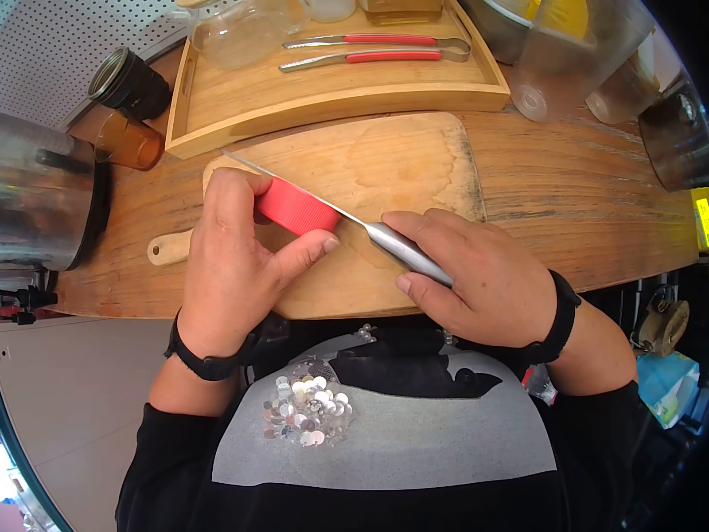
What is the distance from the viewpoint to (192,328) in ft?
0.550

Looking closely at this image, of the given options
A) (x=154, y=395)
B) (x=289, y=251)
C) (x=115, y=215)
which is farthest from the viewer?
(x=115, y=215)

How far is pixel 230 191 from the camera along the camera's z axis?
15.0 cm

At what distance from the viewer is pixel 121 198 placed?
0.920 feet

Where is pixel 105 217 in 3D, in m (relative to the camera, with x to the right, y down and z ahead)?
(-0.378, -0.077, 0.283)

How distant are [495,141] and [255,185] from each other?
24.1 centimetres

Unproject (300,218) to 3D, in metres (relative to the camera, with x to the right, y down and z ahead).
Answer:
(-0.038, -0.034, 0.187)

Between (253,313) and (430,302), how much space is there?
11.9cm

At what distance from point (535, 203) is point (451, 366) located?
186 millimetres

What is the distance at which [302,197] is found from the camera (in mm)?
187

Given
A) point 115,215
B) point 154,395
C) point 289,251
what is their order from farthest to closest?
point 115,215 → point 154,395 → point 289,251

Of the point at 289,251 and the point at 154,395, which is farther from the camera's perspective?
the point at 154,395

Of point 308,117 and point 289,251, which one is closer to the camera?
point 289,251

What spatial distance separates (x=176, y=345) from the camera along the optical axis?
0.176 meters

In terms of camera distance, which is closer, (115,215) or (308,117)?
(308,117)

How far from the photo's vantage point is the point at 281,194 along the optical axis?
7.20 inches

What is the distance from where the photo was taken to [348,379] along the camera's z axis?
19.4 cm

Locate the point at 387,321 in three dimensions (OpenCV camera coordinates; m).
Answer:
(0.044, 0.071, 0.344)

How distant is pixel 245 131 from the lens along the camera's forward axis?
24.2 cm

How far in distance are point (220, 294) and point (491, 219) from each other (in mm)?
243

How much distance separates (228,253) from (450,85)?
24.1cm

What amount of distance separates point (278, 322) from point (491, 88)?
30.2 cm

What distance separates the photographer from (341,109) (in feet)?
0.779
